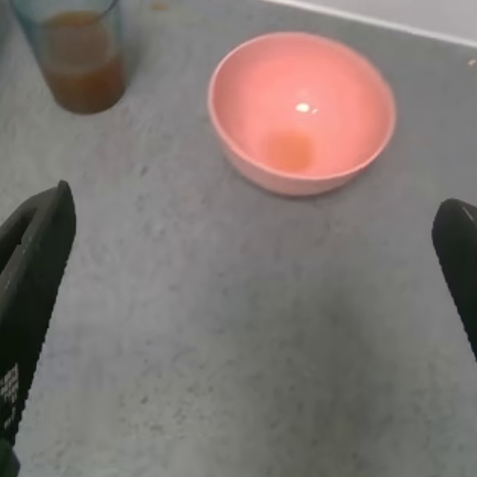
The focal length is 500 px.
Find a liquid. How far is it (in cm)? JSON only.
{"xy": [85, 66], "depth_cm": 40.6}
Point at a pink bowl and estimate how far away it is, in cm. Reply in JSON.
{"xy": [301, 99], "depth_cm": 45.5}
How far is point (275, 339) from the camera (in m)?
0.379
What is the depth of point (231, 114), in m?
0.426
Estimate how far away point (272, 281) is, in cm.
40.0
